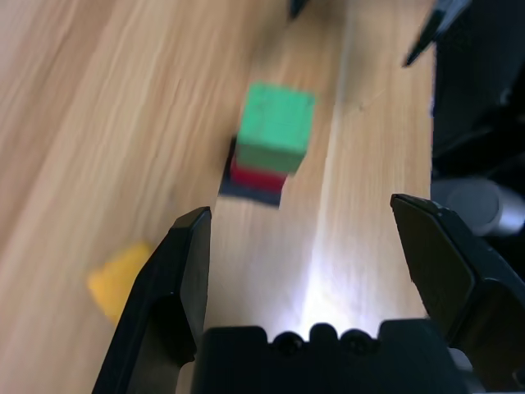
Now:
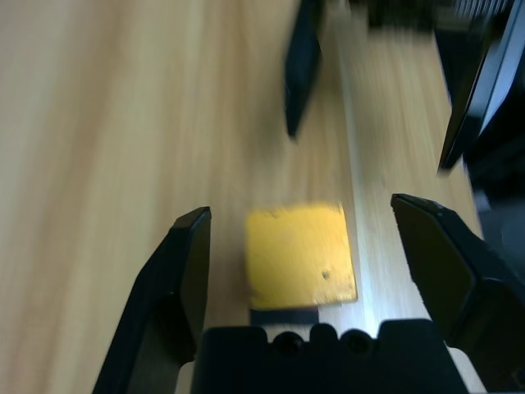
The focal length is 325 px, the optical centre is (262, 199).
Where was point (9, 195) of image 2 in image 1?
[15, 38]
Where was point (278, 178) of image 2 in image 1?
[271, 81]
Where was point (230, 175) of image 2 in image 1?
[229, 68]
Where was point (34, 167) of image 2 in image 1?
[45, 20]
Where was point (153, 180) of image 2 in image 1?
[158, 57]
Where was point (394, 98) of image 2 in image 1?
[386, 41]
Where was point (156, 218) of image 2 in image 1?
[154, 89]
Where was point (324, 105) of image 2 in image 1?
[324, 32]
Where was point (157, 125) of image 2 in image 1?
[171, 13]
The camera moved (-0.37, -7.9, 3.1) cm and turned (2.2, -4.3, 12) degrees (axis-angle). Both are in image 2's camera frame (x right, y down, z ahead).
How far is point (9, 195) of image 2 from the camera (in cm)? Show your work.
Match in image 1: (15, 38)
Lens distortion: small
Corrected for the turn = (15, 38) rotated by (-2.2, 4.3, -12) degrees = (30, 110)
Disparity in y = 110 − 195 = -85 px
Pixels from centre = 110 − 199 = -89 px
Depth = (focal length × move down − pixels from centre × move ahead) ÷ disparity = (325 × (-7.9) − (-89) × 3.1) ÷ (-85) = (-2567.5 − (-275.9)) ÷ (-85) = -2291.6 ÷ (-85) = 27.0 cm
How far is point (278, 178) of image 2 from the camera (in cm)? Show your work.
Match in image 1: (271, 81)
Lens distortion: small
Corrected for the turn = (271, 81) rotated by (-2.2, 4.3, -12) degrees = (272, 93)
Disparity in y = 93 − 178 = -85 px
Pixels from centre = 93 − 199 = -106 px
Depth = (focal length × move down − pixels from centre × move ahead) ÷ disparity = (325 × (-7.9) − (-106) × 3.1) ÷ (-85) = (-2567.5 − (-328.6)) ÷ (-85) = -2238.9 ÷ (-85) = 26.3 cm
